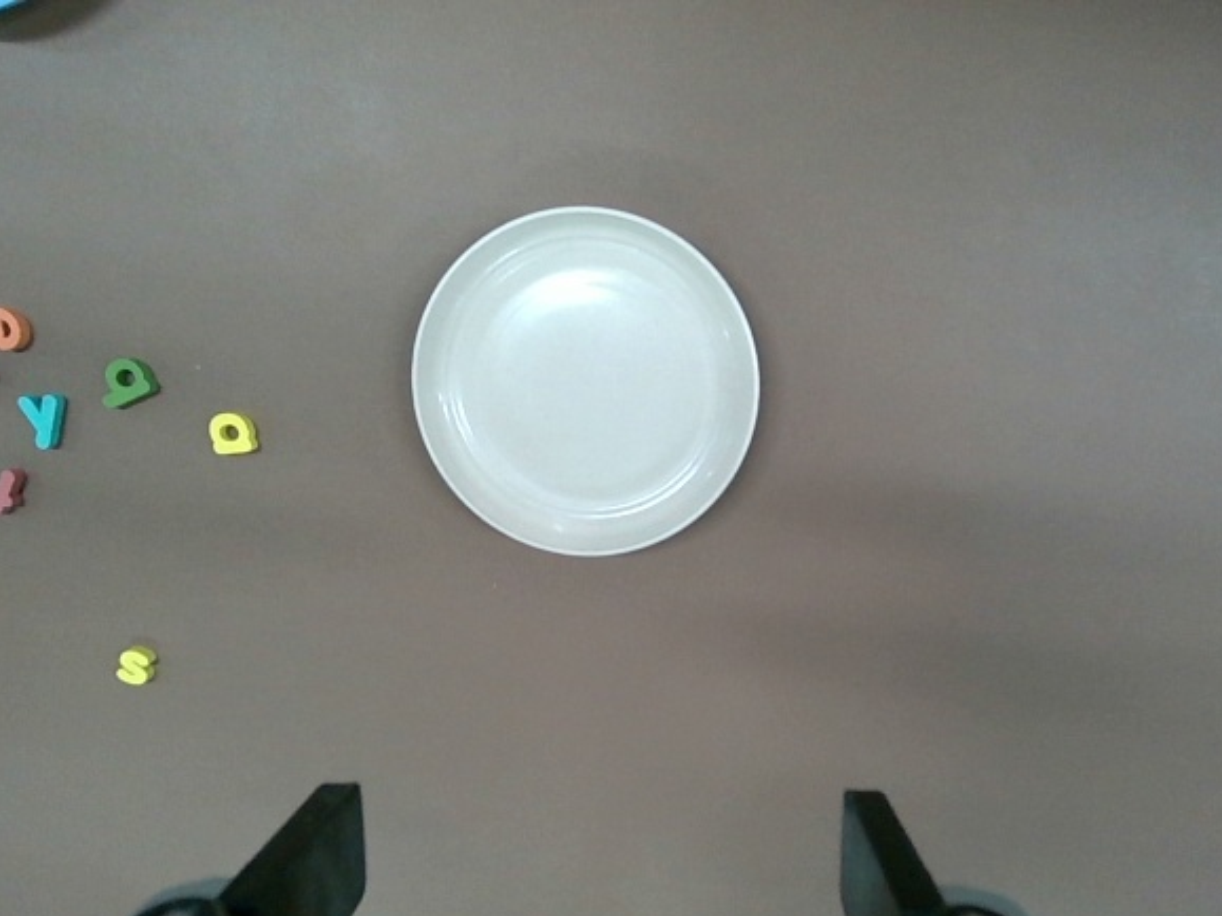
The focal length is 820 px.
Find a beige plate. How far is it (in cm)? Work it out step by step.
Pixel: (585, 380)
Edges: (586, 207), (586, 556)
Apparent span = 556 - 207 = 349 px
True span ≈ 20.0 cm
Distance from the camera = focal length × true span / apparent span = 820 × 20.0 / 349 = 47.0 cm
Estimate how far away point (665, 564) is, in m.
0.519
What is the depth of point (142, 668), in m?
0.540
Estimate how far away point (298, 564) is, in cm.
52.6
